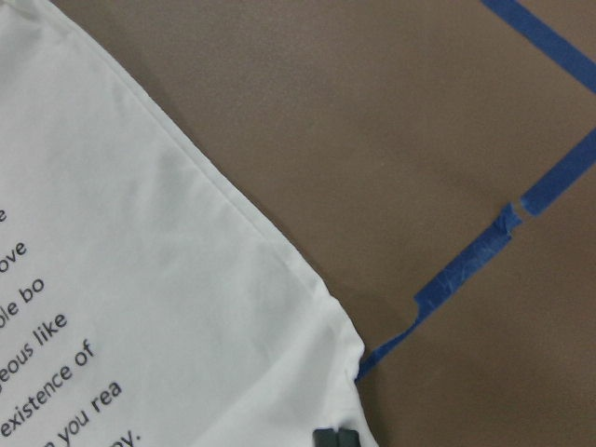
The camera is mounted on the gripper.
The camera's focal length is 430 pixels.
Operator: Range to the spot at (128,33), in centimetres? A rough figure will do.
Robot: ~23 cm
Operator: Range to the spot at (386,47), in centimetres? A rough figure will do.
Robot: ~20 cm
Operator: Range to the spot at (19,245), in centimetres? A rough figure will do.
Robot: ~22 cm
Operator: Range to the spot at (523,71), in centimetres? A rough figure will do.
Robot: ~19 cm
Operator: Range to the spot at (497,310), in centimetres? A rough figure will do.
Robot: ~18 cm
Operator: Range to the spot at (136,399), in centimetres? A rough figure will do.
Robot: ~20 cm
